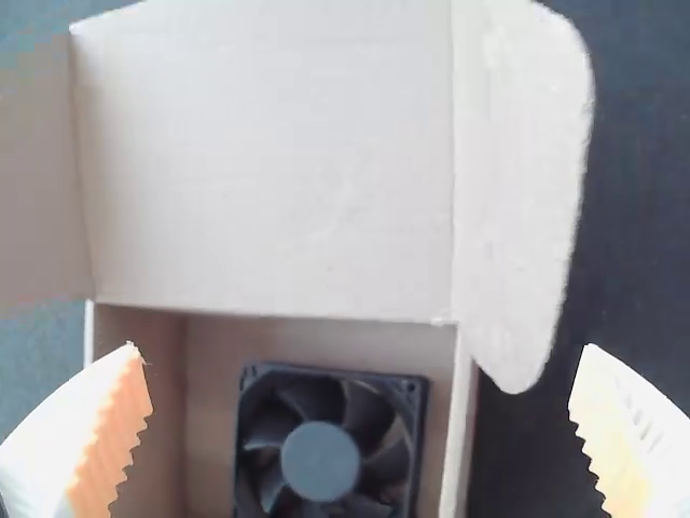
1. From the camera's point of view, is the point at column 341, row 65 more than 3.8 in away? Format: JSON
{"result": true}
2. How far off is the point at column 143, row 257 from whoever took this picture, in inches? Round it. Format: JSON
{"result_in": 9}
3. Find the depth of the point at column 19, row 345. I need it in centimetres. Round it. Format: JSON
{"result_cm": 38}
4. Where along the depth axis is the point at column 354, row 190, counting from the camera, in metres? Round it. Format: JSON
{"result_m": 0.21}
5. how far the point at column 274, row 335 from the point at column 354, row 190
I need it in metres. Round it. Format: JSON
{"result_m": 0.14}
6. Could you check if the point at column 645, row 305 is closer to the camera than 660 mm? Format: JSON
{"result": true}
